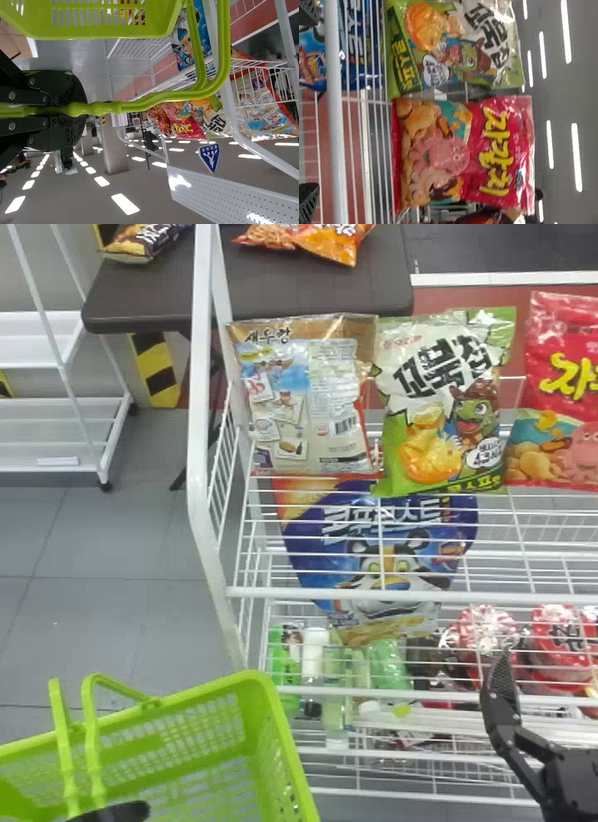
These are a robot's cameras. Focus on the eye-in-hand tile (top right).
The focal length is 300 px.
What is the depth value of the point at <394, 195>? 41.6 centimeters
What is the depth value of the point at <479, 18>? 44.6 centimeters
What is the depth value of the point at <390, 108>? 42.3 centimeters
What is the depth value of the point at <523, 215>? 46.5 centimeters
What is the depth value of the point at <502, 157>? 42.9 centimeters
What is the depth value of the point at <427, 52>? 40.6 centimeters
